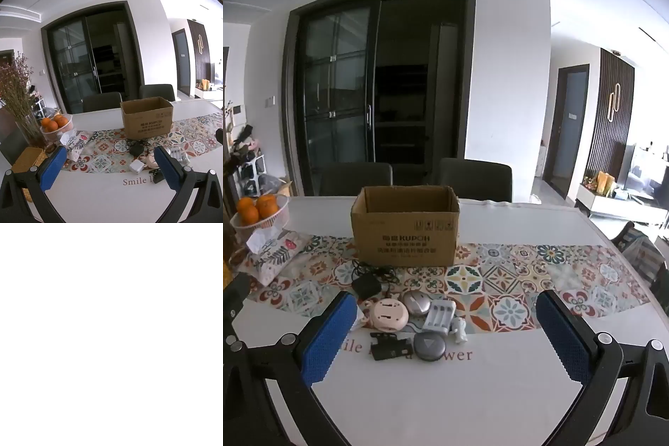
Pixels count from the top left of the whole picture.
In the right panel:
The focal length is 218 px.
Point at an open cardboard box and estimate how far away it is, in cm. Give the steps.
Location: (405, 234)
Edges: (351, 226), (458, 226)
Span in pixels = 458 − 351 = 107 px
Real span ≈ 22.6 cm
Distance from the camera = focal length × real span ÷ span in pixels = 218 × 22.6 ÷ 107 = 46.0 cm
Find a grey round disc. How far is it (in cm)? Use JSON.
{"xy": [429, 346], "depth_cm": 32.1}
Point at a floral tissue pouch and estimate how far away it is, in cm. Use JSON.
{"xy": [274, 253], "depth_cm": 43.1}
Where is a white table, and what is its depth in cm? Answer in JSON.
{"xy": [442, 393], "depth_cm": 27.3}
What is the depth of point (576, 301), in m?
0.44
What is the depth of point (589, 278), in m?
0.50
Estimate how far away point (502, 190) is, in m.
1.01
